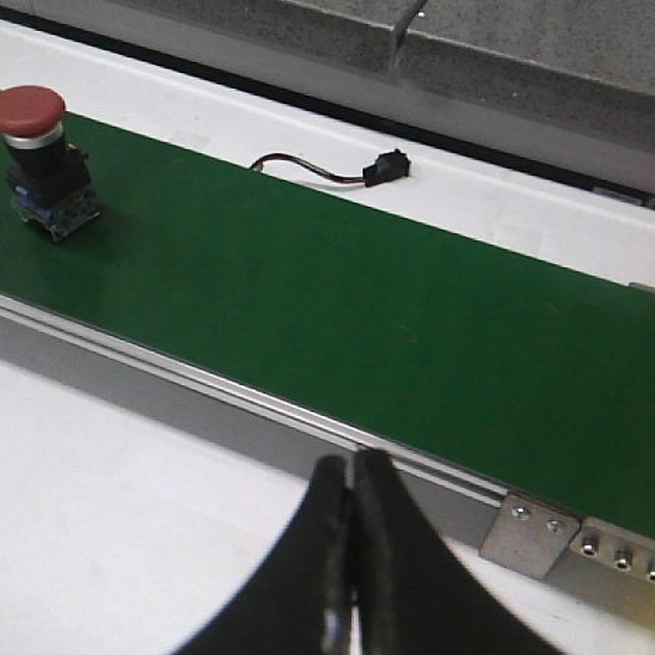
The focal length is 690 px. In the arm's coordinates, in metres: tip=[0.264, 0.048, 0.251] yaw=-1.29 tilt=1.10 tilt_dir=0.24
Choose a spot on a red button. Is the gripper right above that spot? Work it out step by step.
Red button: at (21, 110)
Going straight down, the gripper lands: below the image
Error right in the image ≈ -0.154 m
Error up in the image ≈ 0.243 m
Image right, in the arm's axes = (cos(yaw), sin(yaw)) = (cos(-1.29), sin(-1.29)) = (0.277, -0.961)
Image up, in the arm's axes = (-sin(yaw), cos(yaw)) = (0.961, 0.277)
Move = error right × image right + error up × image up = -0.154 × (0.277, -0.961) + 0.243 × (0.961, 0.277) = (0.191, 0.215) m
Target = tip + move = (0.264, 0.048) + (0.191, 0.215) = (0.455, 0.263) m
Distance to move = √(0.191² + 0.215²) = 0.288 m
Lined up (within 0.02 m)? 0.288 ≥ 0.02, so no
